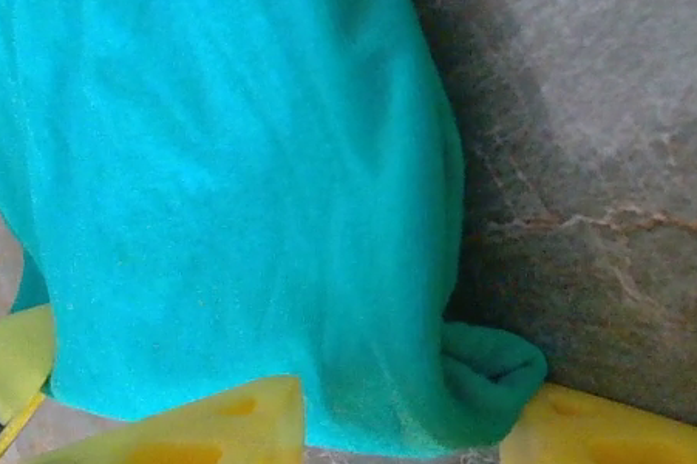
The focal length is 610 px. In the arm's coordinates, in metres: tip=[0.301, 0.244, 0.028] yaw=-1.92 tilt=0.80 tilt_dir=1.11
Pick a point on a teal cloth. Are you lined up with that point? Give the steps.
Teal cloth: at (155, 2)
Where the gripper would land if lowered straight down: (402, 401)
Gap right in the picture ≈ -0.070 m
Gap up in the picture ≈ 0.055 m
Picture right, in the arm's axes = (cos(yaw), sin(yaw)) = (cos(-1.92), sin(-1.92)) = (-0.342, -0.940)
Picture up, in the arm's axes = (-sin(yaw), cos(yaw)) = (0.940, -0.342)
Move = gap right × picture right + gap up × picture up = -0.070 × (-0.342, -0.940) + 0.055 × (0.940, -0.342) = (0.076, 0.047) m
Goal = tip + move = (0.301, 0.244) + (0.076, 0.047) = (0.377, 0.291) m
Length of the move = √(0.076² + 0.047²) = 0.089 m
Lined up (within 0.02 m)? 0.089 ≥ 0.02, so no
